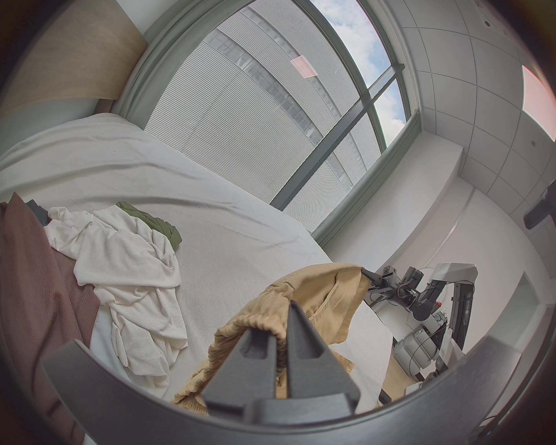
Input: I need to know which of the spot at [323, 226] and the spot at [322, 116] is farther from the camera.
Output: The spot at [323, 226]
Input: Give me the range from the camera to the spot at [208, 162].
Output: About 1.05 metres
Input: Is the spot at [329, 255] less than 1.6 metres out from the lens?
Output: No
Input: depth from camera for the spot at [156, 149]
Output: About 0.60 metres
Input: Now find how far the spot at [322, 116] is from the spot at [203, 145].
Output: About 1.13 metres
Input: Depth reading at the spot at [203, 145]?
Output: About 0.97 metres
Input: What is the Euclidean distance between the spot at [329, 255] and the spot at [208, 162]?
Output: About 1.90 metres
